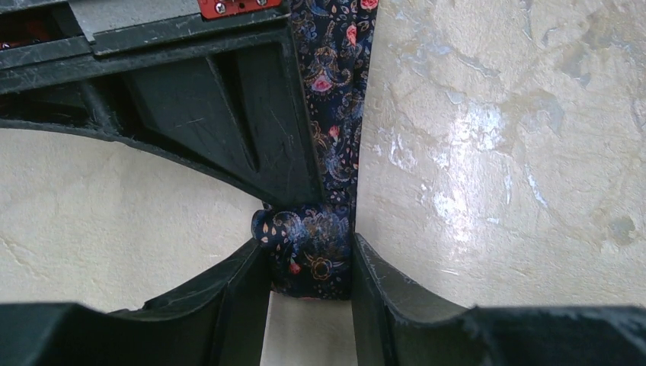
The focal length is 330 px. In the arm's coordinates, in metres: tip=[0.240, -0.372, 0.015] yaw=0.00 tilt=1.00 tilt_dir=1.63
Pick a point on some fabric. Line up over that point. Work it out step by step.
Fabric: at (303, 234)
Spot straight below the gripper: (310, 238)
Error right in the image ≈ -0.001 m
Error up in the image ≈ 0.002 m
Image right, in the arm's axes = (cos(yaw), sin(yaw)) = (cos(0.00), sin(0.00)) = (1.000, 0.000)
Image up, in the arm's axes = (-sin(yaw), cos(yaw)) = (0.000, 1.000)
Move = error right × image right + error up × image up = -0.001 × (1.000, 0.000) + 0.002 × (0.000, 1.000) = (-0.001, 0.002) m
New position = tip + move = (0.240, -0.372) + (-0.001, 0.002) = (0.239, -0.370) m
Length of the move = √((-0.001)² + 0.002²) = 0.002 m
Lined up before the move (within 0.02 m)? 0.002 < 0.02, so yes
